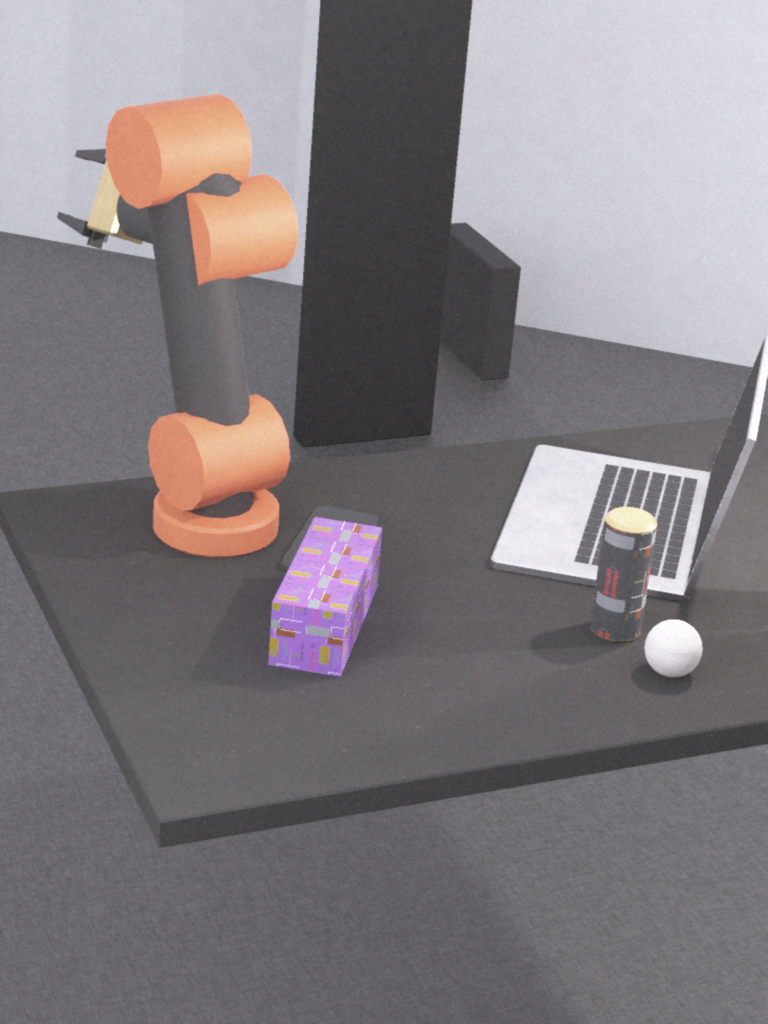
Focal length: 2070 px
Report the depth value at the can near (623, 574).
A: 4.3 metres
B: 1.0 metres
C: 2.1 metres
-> C
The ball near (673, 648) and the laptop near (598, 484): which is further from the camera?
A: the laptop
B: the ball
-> A
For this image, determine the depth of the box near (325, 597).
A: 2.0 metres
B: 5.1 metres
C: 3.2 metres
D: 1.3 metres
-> A
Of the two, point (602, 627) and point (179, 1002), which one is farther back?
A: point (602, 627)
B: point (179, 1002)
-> B
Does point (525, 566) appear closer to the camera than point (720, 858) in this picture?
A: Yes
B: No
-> A
